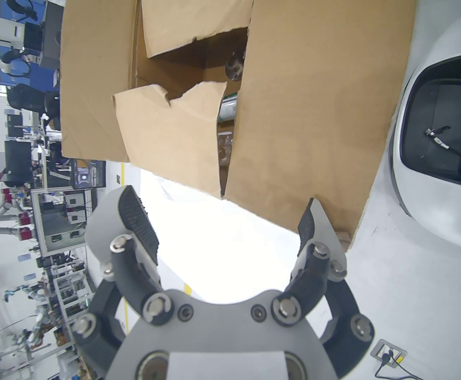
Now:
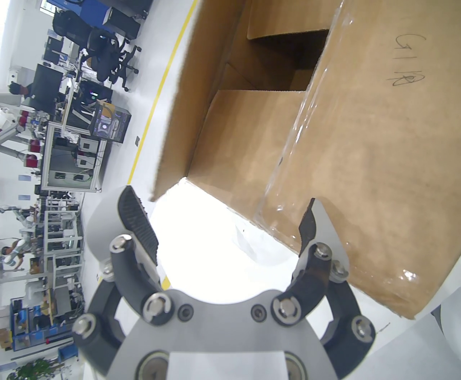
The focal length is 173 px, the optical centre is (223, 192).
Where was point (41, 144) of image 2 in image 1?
[30, 214]
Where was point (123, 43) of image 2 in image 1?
hidden
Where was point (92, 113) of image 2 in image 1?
[69, 169]
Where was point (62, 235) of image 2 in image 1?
[76, 297]
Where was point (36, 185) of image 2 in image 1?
[37, 259]
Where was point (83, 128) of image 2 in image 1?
[65, 185]
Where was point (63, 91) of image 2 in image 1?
[36, 158]
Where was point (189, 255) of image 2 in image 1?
[175, 235]
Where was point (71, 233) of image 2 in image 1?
[84, 292]
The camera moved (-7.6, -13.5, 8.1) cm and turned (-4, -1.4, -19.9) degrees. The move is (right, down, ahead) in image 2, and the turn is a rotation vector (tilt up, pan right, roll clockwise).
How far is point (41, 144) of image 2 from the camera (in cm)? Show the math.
Match in image 1: (30, 214)
Lens distortion: too large to triangulate
Depth by eye ≈ 283.0 cm
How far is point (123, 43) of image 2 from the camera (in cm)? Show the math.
Match in image 1: hidden, so can't triangulate
Depth by eye ≈ 268.0 cm
